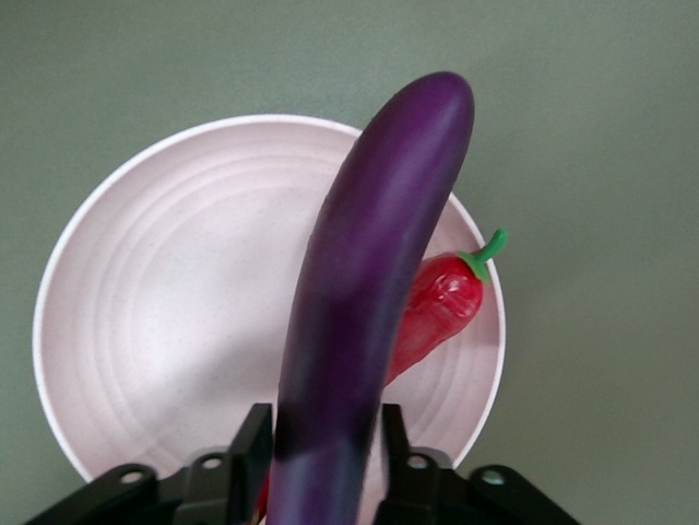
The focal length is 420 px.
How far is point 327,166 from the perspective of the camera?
7.31 inches

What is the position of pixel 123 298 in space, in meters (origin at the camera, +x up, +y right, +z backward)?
(-0.013, -0.098, -0.180)

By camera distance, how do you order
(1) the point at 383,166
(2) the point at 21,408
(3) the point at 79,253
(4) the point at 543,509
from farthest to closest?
(2) the point at 21,408
(3) the point at 79,253
(1) the point at 383,166
(4) the point at 543,509

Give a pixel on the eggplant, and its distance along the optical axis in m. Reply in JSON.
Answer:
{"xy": [371, 275], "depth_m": 0.121}

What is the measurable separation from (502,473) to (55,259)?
0.17 m

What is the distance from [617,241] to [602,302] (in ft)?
0.11

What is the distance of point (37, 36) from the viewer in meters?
0.17

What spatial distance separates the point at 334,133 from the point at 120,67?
3.70 inches

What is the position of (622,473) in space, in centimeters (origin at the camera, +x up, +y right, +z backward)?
(-11.9, 15.5, -24.2)

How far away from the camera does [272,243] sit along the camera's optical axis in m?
0.19

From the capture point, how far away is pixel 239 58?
0.595 feet

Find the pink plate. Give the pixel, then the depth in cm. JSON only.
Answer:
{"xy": [165, 307], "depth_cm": 18.5}

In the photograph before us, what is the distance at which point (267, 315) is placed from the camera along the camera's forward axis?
19.4cm

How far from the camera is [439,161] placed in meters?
0.12

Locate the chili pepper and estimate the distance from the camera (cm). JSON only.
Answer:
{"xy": [442, 307], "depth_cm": 17.9}

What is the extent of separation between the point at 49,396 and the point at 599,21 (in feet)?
0.96

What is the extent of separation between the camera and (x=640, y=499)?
24.7 centimetres

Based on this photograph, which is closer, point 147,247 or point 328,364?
point 328,364

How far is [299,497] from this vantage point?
13.9 cm

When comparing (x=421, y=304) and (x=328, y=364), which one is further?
(x=421, y=304)
